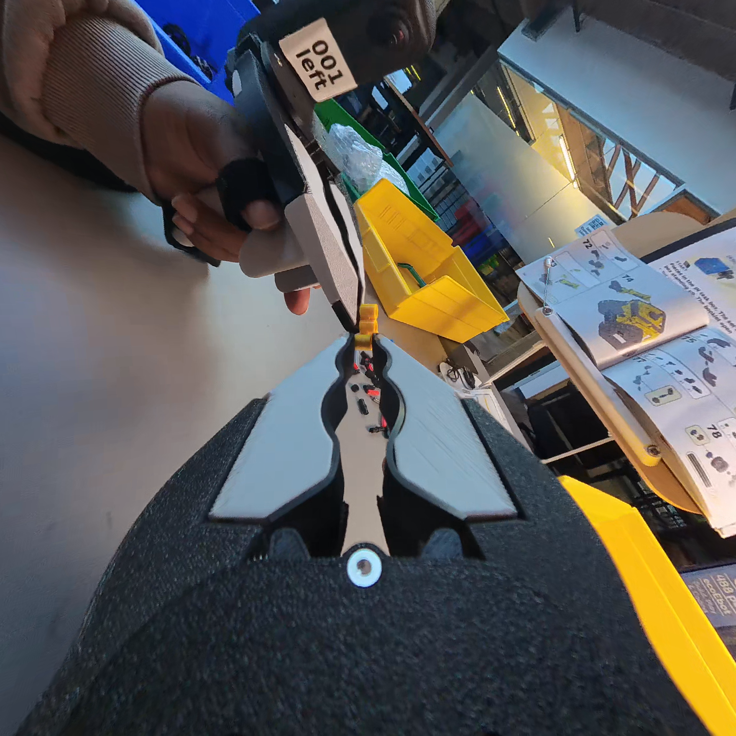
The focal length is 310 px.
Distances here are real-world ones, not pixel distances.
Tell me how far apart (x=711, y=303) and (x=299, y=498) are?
1.715ft

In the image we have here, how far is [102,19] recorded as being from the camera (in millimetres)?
163

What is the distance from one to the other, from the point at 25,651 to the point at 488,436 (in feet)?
0.519

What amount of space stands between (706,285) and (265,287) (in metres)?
0.508

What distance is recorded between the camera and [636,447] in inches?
13.21

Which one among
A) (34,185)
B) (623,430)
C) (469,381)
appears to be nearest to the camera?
(34,185)

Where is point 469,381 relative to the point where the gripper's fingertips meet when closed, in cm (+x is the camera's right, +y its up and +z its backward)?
(17.2, -3.8, -37.2)

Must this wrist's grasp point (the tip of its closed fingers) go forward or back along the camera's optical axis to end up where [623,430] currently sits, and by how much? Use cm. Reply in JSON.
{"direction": "forward", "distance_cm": 19.2}

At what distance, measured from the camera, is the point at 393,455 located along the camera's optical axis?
7.7 centimetres

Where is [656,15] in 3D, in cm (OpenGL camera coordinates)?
(318.0, 389.1, -340.9)

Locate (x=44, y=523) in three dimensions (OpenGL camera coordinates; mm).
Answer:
(-120, -58, -115)

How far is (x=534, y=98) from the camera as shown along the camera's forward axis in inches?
178.57

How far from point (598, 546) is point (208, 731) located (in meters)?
0.067

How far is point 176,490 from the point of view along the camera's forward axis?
0.068 metres

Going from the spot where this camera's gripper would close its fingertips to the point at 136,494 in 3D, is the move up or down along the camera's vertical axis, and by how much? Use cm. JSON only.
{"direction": "down", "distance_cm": 7.1}

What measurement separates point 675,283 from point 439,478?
49.3cm

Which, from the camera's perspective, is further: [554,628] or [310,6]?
[310,6]

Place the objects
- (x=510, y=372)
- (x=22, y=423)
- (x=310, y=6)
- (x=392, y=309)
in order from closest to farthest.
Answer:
(x=22, y=423) → (x=310, y=6) → (x=392, y=309) → (x=510, y=372)

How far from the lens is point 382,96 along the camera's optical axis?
3282 mm

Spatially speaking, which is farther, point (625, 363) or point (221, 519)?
point (625, 363)

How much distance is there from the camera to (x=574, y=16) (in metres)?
3.975

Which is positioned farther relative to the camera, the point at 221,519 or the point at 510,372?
the point at 510,372

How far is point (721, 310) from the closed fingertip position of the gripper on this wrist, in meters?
0.461

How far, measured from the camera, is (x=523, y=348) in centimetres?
250.8

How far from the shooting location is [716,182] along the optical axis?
2895 millimetres

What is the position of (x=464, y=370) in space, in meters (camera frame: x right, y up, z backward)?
(0.170, -0.004, -0.546)

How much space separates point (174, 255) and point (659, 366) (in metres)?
0.489
